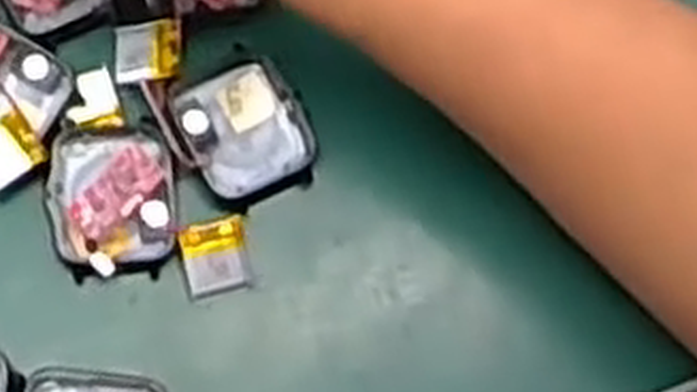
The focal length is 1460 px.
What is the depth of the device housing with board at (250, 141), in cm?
45.7
